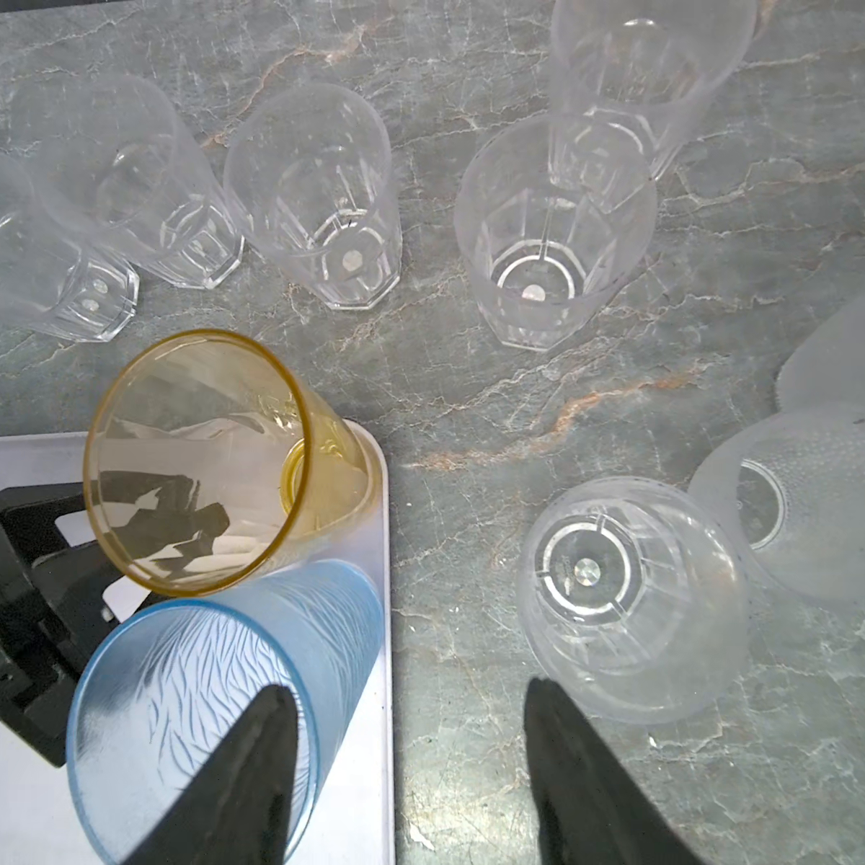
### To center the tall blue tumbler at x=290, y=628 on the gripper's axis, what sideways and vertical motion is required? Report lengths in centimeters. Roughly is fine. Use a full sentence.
To center the tall blue tumbler at x=290, y=628 on the tool axis, the gripper moves 4 cm to the left and 4 cm down.

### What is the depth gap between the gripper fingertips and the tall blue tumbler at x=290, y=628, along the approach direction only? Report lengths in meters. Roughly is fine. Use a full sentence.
For the fingertips to be even with the tall blue tumbler at x=290, y=628, the arm must advance 0.06 m.

